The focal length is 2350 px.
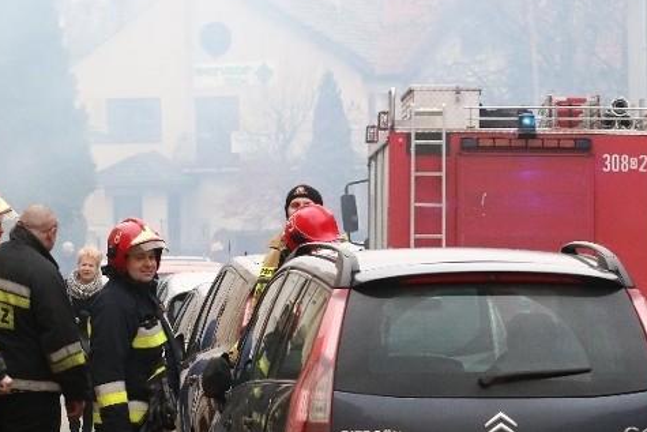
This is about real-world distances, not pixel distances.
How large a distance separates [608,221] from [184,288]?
3775 millimetres

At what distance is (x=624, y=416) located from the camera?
802 cm

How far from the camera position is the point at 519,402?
26.2 feet

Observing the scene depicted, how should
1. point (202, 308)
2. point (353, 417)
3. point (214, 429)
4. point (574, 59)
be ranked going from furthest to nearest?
point (574, 59), point (202, 308), point (214, 429), point (353, 417)

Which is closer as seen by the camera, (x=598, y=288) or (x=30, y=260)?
(x=598, y=288)

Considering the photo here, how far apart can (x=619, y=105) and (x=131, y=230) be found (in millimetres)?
11354

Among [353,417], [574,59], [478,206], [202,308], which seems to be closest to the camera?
[353,417]

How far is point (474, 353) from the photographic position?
8089 mm

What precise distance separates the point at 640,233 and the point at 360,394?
1271cm

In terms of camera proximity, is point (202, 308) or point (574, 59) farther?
point (574, 59)

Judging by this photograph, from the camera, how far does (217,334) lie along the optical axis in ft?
41.7

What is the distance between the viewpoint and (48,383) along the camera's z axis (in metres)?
10.6

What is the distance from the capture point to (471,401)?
796cm

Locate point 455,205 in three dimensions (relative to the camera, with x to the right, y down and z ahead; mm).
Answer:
(1141, -94, 20348)

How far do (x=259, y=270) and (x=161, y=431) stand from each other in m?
2.43

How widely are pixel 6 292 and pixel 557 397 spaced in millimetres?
3404

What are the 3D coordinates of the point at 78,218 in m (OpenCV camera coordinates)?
(-7.09, 0.08, 68.03)

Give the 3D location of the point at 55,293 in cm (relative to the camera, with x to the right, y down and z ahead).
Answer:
(-120, 35, 1053)

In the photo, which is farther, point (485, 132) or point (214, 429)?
point (485, 132)

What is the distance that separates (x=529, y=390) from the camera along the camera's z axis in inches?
316

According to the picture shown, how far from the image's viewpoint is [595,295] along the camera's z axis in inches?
326

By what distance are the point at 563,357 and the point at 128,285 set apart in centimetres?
259

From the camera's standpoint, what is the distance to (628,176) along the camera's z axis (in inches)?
801
